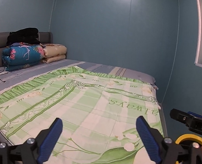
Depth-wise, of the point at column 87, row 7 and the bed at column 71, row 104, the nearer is the bed at column 71, row 104.
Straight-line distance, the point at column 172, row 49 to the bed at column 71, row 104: 175 cm.
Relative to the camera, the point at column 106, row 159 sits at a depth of 31 cm.
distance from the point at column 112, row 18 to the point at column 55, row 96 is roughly 169 cm
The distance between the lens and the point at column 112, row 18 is 172 cm.
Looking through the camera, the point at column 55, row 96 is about 70 cm away.
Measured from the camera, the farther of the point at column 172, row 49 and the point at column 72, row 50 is the point at column 72, row 50.
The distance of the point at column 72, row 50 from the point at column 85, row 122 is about 196 cm.
